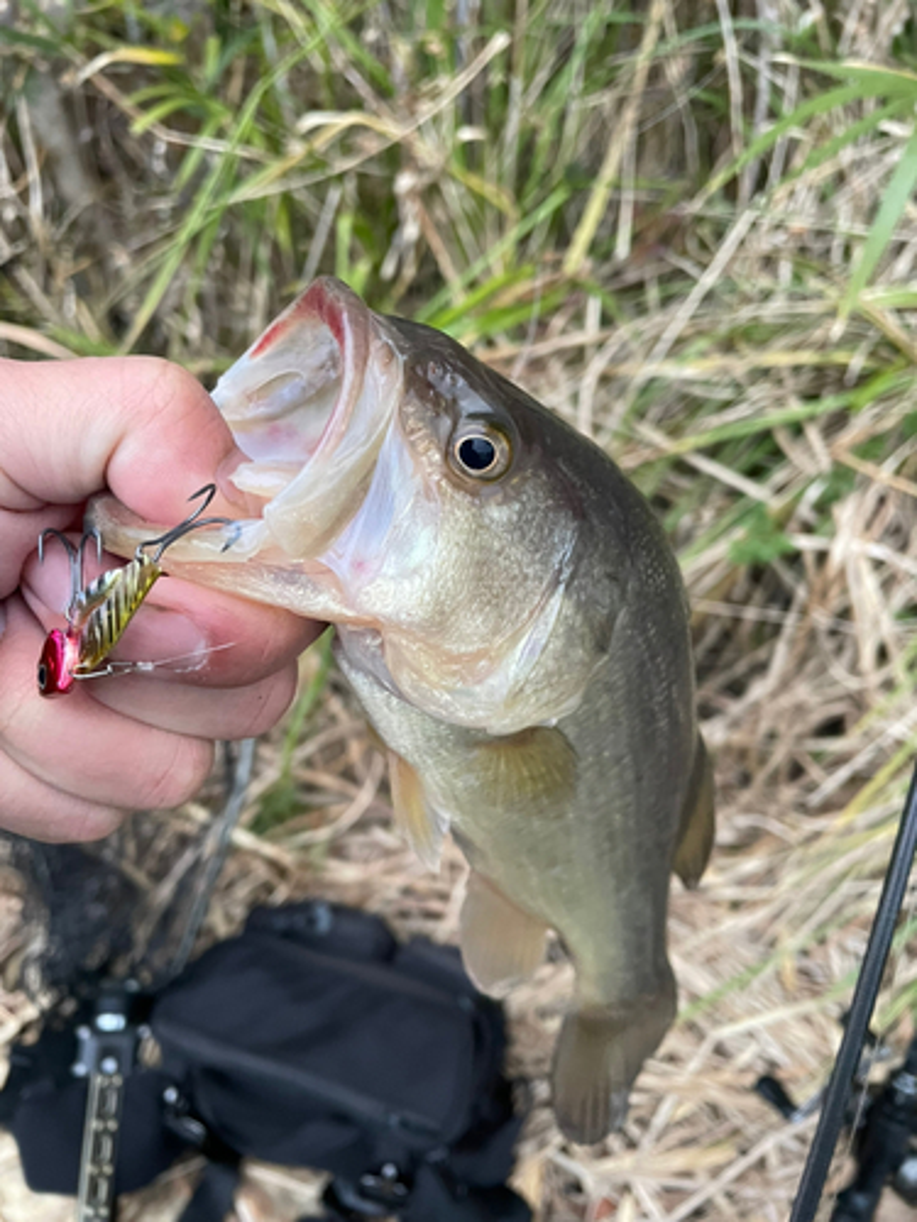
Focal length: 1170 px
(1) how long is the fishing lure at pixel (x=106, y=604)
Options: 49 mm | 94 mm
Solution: 49 mm
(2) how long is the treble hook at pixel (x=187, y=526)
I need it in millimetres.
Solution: 19 mm
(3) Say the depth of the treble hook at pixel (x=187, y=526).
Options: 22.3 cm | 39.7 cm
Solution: 22.3 cm
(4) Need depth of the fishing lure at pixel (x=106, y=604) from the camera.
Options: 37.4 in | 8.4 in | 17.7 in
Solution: 8.4 in
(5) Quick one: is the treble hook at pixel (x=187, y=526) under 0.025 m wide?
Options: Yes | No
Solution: Yes
